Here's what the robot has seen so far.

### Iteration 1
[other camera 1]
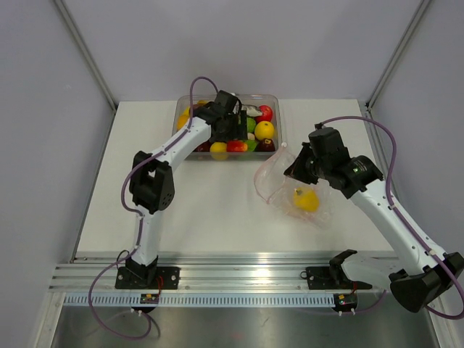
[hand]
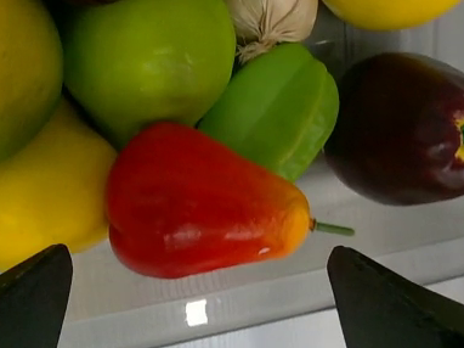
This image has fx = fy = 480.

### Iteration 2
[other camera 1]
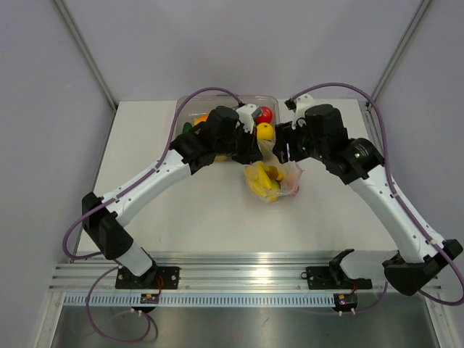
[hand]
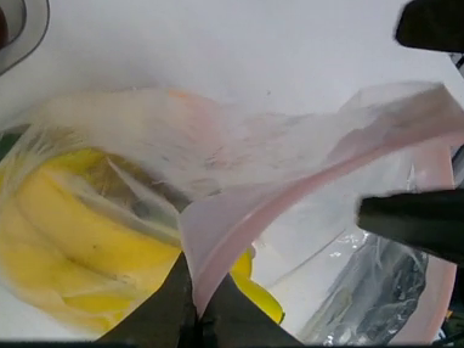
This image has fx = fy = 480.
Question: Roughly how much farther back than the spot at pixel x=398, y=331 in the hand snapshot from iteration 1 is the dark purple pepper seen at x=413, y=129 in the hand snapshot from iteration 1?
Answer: 104 mm.

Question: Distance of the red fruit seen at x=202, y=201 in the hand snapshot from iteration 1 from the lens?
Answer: 170 mm.

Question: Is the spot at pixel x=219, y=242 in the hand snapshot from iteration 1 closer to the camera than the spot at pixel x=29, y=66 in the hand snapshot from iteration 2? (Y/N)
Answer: Y.

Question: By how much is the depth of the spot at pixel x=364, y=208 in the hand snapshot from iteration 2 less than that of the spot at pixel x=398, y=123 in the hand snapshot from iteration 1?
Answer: 89 mm.

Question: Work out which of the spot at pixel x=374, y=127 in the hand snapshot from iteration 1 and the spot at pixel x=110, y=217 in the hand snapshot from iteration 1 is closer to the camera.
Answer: The spot at pixel x=110, y=217 in the hand snapshot from iteration 1.

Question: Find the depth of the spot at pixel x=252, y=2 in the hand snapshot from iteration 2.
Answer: 487 mm.

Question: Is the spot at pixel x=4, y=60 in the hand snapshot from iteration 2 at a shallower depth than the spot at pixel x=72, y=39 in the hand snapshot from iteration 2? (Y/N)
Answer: Y.

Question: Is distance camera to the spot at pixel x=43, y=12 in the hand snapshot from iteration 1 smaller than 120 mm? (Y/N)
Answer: N.

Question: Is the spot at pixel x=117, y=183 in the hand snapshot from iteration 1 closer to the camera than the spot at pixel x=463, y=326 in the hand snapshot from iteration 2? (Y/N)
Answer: Y.

